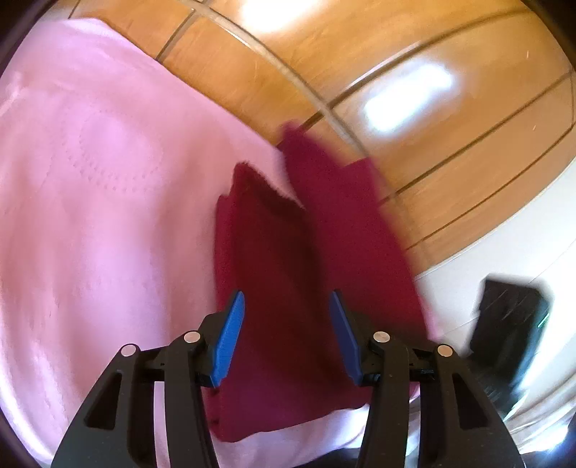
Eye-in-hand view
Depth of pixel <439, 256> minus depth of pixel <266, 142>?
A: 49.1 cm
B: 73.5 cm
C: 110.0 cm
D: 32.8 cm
A

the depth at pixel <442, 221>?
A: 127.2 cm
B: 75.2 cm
B

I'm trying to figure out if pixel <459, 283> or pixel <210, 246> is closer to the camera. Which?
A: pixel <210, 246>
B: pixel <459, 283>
A

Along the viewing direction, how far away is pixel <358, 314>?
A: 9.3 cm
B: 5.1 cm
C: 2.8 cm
A

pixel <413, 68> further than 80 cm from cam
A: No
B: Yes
A

